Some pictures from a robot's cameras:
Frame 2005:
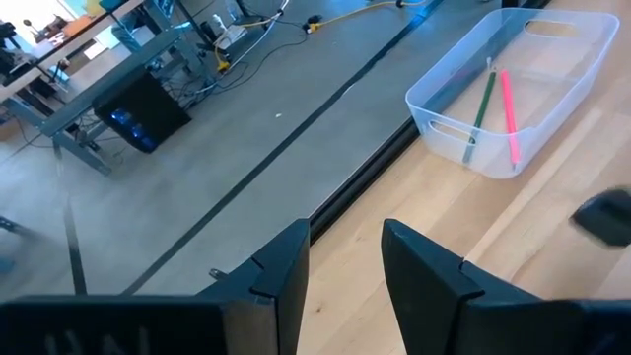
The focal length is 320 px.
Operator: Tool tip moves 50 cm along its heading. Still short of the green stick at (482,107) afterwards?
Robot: No
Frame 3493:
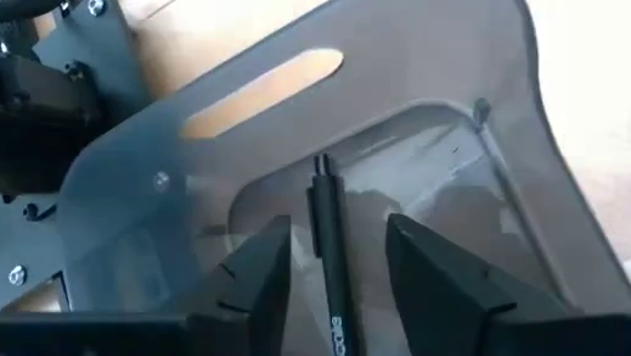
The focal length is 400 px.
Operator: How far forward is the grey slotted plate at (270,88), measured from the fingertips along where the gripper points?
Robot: The grey slotted plate at (270,88): 8.9 cm.
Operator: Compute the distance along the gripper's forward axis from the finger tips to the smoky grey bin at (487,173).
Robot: Around 4.5 cm to go.
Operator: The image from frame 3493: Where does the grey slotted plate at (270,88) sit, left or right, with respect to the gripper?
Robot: The grey slotted plate at (270,88)? left.
